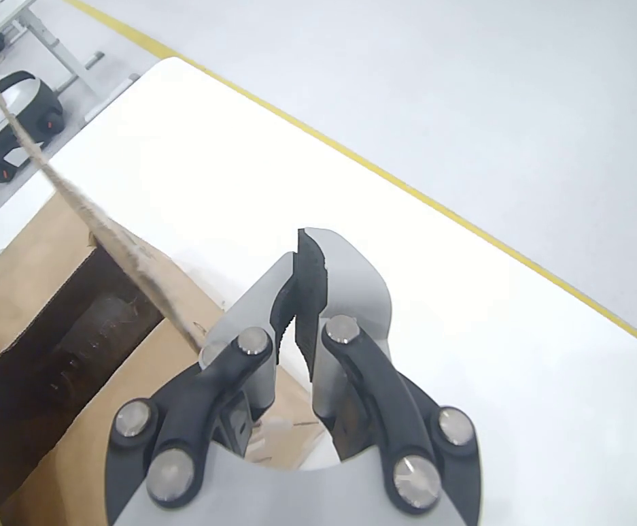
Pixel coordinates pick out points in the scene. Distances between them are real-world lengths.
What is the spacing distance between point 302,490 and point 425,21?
5.737 feet

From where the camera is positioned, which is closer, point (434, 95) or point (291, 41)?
point (434, 95)

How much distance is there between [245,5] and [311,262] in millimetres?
2366

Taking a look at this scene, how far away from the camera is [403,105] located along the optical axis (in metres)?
1.209

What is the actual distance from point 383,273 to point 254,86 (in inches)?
58.60

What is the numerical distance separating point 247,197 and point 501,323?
32.7 centimetres

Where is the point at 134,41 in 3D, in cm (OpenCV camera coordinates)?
(-128.7, -153.8, 209.7)

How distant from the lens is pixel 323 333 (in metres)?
0.086

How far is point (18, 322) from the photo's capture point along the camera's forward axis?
0.241 m

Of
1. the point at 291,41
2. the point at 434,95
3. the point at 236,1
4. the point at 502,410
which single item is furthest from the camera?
the point at 236,1

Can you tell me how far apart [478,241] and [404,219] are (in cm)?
7.6

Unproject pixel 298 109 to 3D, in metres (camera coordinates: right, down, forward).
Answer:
(-0.095, -0.644, 1.354)

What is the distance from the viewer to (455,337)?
0.969 ft

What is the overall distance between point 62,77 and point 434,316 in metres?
3.076

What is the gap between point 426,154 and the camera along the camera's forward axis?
109.5 centimetres

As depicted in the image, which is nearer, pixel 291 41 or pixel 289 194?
pixel 289 194

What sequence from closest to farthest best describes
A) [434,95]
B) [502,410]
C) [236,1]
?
1. [502,410]
2. [434,95]
3. [236,1]

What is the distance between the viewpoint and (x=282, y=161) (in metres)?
0.442

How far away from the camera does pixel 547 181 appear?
94.8 centimetres

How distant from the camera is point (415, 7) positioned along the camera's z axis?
1.416m

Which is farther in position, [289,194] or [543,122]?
[543,122]

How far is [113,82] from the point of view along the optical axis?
76.29 inches

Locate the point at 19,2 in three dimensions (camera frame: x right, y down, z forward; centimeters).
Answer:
(-145.3, -127.2, 135.3)
